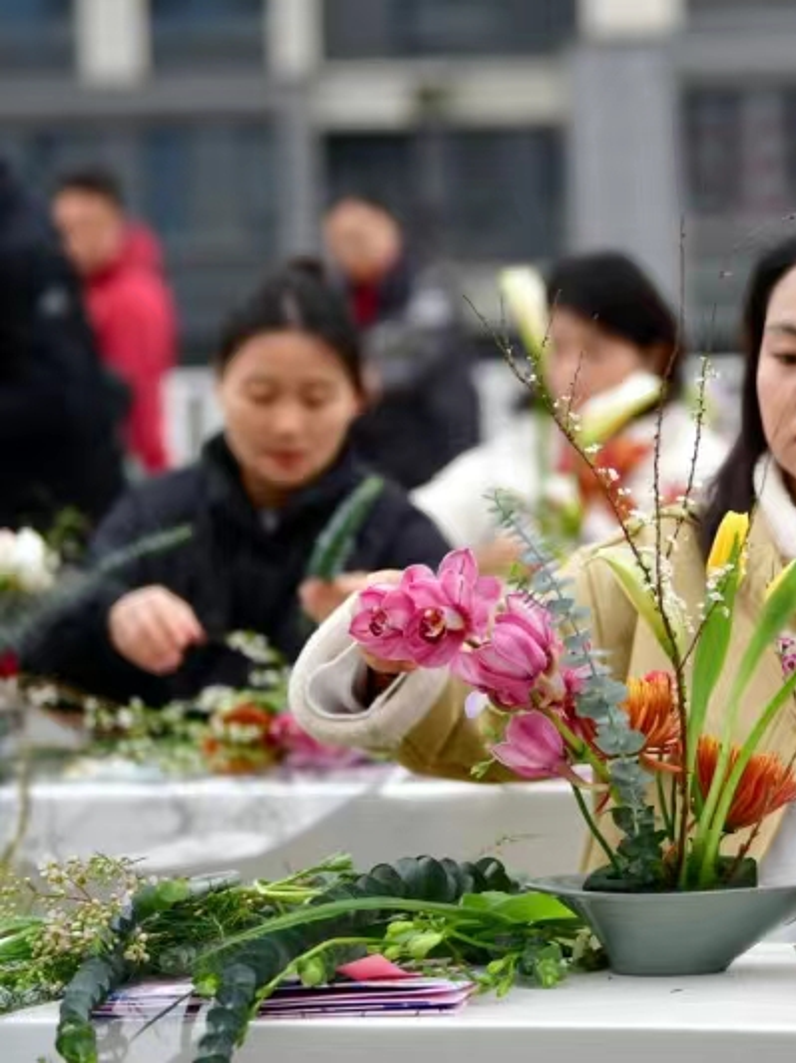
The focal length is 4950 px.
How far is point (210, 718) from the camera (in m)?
6.49
